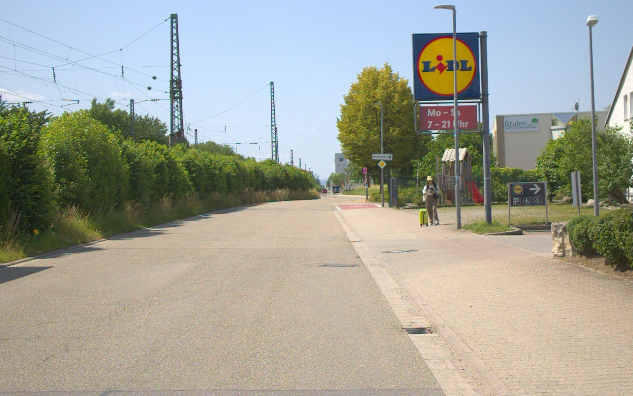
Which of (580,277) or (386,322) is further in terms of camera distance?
(580,277)

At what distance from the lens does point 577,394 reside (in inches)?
326

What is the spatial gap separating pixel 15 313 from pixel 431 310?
524 centimetres

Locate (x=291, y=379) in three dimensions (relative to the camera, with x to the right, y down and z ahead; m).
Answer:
(-0.19, 1.52, 9.30)

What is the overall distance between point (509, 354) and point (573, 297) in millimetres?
4796

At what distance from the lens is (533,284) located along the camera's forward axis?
16.8 meters

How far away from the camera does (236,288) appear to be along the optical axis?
1763 cm

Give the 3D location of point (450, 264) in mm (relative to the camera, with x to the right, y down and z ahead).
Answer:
(2620, 1346, 21731)

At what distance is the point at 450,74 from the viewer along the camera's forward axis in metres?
32.9

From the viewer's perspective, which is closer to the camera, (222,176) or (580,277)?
(580,277)

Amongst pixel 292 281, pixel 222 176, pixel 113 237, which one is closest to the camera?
pixel 292 281

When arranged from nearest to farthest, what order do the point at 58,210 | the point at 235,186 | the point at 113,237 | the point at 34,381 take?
the point at 34,381, the point at 58,210, the point at 113,237, the point at 235,186

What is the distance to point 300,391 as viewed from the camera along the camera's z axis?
8.70 metres

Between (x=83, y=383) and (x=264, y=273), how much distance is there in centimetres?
1146

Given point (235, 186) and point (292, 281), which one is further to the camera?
point (235, 186)

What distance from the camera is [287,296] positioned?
1634 centimetres

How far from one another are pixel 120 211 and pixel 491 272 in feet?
63.6

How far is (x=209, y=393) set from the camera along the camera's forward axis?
342 inches

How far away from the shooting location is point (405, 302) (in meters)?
15.5

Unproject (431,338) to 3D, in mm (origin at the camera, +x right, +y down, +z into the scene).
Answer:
(1242, 1520, 11980)

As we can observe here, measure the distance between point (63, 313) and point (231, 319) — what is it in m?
2.34

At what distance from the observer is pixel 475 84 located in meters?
33.0

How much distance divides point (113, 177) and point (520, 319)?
24.4 metres
